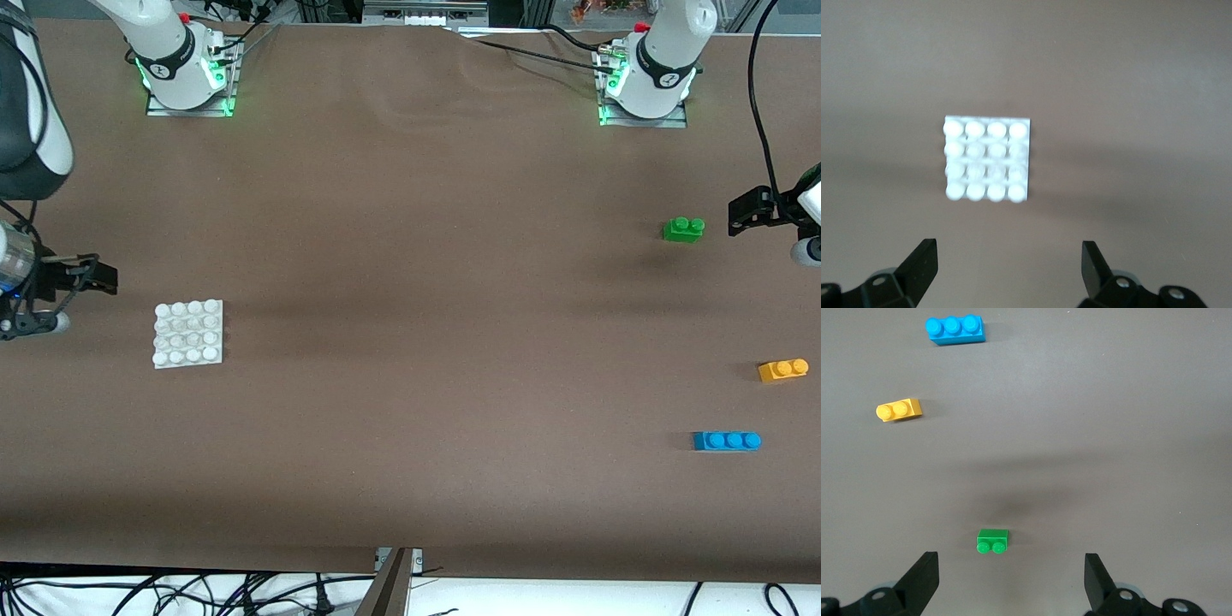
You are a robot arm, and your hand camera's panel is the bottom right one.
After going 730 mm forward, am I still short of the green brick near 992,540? nope
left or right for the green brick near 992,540 left
